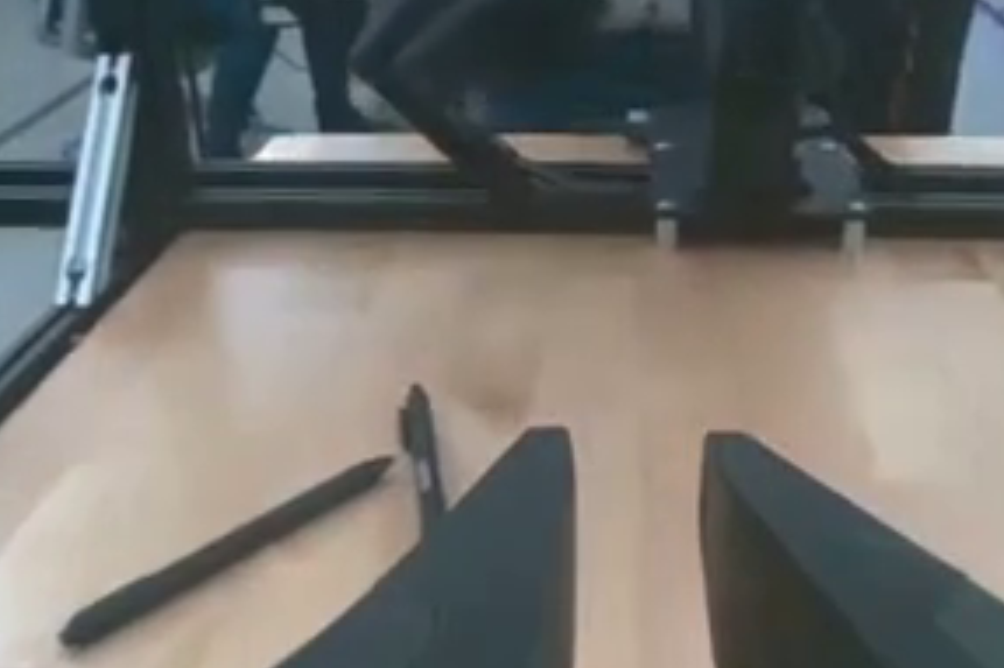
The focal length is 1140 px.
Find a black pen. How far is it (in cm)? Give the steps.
Position in the image: (134, 603)
Opposite edges: (60, 641), (391, 465)
Span in the image = sqrt((391 - 60)^2 + (641 - 465)^2) = 375 px
Real span ≈ 13.8 cm
Distance from the camera = focal length * real span / span in the image = 1140 * 13.8 / 375 = 42.0 cm
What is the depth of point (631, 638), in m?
0.372
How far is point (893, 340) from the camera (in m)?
0.555
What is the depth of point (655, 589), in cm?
39.4
